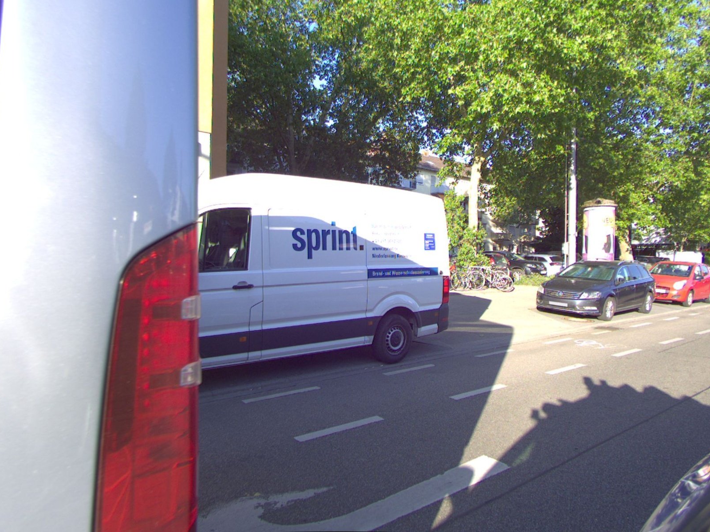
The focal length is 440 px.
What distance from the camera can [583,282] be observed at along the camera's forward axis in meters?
11.6

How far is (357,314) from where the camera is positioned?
6078 mm

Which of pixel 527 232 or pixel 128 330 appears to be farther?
pixel 527 232

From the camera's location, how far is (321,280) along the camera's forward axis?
5.67 m

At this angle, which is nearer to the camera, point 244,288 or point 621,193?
point 244,288

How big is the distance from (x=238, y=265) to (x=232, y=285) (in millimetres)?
275

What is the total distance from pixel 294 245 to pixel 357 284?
1.09 meters

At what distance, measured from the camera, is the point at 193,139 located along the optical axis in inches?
41.9

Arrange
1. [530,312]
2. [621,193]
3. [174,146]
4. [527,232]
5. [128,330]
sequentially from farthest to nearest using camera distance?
[527,232] > [621,193] > [530,312] > [128,330] > [174,146]

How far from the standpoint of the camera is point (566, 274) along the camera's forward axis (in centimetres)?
1249

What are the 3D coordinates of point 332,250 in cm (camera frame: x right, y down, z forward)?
(-30, -19, 581)

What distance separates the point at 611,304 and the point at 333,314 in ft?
28.9

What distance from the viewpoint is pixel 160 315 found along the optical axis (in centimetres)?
456

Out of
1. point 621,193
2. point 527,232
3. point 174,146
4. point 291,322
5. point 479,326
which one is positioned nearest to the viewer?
point 174,146

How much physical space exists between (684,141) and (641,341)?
29076 millimetres

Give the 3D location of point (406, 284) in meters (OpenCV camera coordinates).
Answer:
(0.75, 0.26, 6.60)

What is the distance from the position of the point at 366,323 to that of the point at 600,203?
21.1m

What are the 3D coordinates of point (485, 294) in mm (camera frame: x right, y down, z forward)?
(4366, 904, 14995)

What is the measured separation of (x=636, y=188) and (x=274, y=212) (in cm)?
3170

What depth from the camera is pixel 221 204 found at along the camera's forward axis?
4.95 meters

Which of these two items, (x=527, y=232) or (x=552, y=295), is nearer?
(x=552, y=295)

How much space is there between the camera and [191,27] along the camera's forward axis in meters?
0.99

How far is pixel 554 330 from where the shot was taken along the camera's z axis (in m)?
9.61
